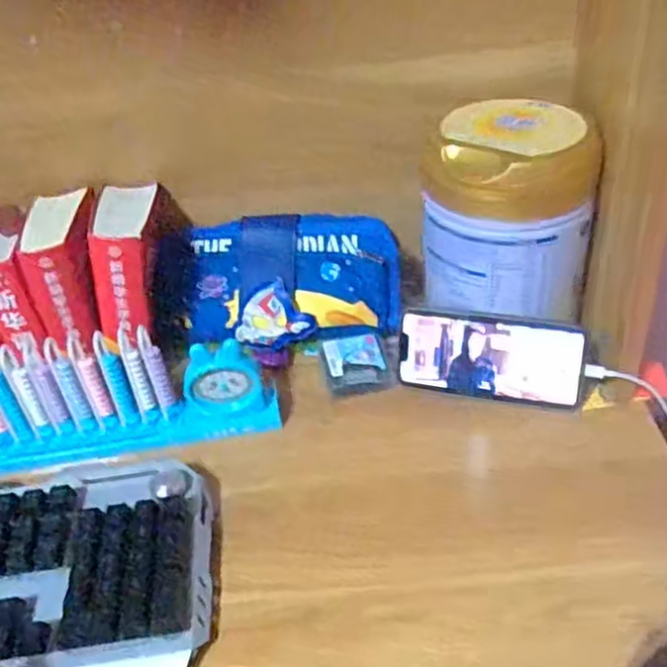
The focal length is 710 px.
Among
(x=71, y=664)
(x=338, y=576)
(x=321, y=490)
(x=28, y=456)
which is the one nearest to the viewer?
(x=71, y=664)

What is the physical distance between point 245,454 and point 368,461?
0.312 ft

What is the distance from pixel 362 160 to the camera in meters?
0.660

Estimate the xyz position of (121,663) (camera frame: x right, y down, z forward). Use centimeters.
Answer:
(-12.5, 19.4, 41.8)

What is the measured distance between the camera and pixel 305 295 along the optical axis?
627mm

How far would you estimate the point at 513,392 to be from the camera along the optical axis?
0.568 meters

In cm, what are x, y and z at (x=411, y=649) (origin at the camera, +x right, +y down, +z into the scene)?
(4.6, 18.7, 42.0)

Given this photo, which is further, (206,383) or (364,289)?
(364,289)

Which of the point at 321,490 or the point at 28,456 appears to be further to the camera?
the point at 28,456

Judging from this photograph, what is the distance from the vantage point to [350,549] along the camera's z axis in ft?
1.559

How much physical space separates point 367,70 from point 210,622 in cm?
45.8

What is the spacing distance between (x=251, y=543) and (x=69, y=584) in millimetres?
117

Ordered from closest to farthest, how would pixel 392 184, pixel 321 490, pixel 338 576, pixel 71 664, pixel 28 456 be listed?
pixel 71 664, pixel 338 576, pixel 321 490, pixel 28 456, pixel 392 184

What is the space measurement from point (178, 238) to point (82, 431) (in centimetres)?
18.6

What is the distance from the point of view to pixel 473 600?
1.450ft

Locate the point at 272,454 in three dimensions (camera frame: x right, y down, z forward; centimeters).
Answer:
(-4.7, 9.3, 54.7)

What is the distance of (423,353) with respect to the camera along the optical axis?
58.1cm

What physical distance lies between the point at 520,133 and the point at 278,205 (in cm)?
25.6

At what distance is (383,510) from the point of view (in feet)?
1.635

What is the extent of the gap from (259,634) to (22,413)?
0.269 m

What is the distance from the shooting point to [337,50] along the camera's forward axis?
2.012 feet

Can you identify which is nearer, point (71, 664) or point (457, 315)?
point (71, 664)

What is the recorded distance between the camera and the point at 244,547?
0.479 meters
